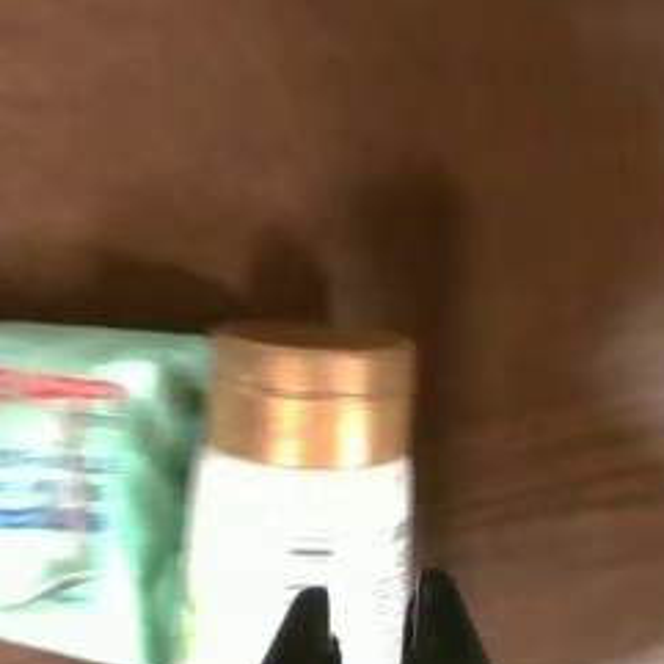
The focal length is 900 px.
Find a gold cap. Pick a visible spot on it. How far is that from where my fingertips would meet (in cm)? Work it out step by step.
Where the fingertips would meet: pixel (341, 635), depth ~ 9.5 cm
Gold cap: pixel (309, 389), depth ~ 19.2 cm
Forward = object depth - fingertip depth = 19.2 - 9.5 = 9.7 cm
Right of the fingertips ~ -0.8 cm
Down from the fingertips ~ -1.9 cm
Distance = sqrt(forward**2 + right**2 + down**2) = sqrt(9.7**2 + (-0.8)**2 + (-1.9)**2) = 9.9 cm
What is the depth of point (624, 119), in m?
0.254
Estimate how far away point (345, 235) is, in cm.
23.7
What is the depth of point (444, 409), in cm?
24.9
